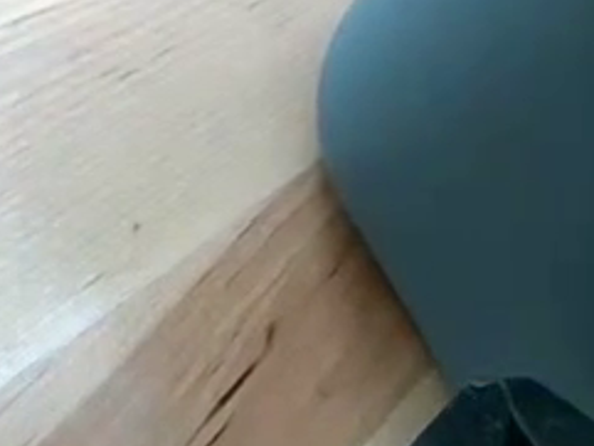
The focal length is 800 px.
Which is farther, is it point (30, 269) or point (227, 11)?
point (227, 11)

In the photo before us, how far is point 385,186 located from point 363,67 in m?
0.02

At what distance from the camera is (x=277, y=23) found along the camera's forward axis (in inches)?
6.02

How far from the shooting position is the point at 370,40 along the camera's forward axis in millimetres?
127

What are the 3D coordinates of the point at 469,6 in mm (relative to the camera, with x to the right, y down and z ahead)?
(22, -28, 103)

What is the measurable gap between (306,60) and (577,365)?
7.7 cm

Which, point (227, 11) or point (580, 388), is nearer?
point (580, 388)

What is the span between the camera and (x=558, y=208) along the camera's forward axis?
100 mm

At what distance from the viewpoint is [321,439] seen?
137 mm

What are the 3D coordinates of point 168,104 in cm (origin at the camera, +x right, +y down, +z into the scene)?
(-2.0, -1.9, 13.9)

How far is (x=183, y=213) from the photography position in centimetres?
13.6

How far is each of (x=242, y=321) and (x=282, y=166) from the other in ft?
0.10

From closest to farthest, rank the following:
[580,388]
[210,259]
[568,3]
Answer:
1. [568,3]
2. [580,388]
3. [210,259]

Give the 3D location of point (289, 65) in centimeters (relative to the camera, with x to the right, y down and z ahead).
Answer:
(-0.1, -2.9, 15.2)

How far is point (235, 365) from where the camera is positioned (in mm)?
134

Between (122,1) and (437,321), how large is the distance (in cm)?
7.4

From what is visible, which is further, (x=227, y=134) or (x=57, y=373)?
(x=227, y=134)

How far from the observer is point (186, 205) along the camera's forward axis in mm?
136

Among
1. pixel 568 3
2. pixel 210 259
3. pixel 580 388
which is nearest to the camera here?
pixel 568 3

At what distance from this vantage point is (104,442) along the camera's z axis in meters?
0.12

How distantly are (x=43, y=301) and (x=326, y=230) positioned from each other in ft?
0.16

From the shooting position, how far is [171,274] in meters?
0.13

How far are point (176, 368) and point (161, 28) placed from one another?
5.7 centimetres
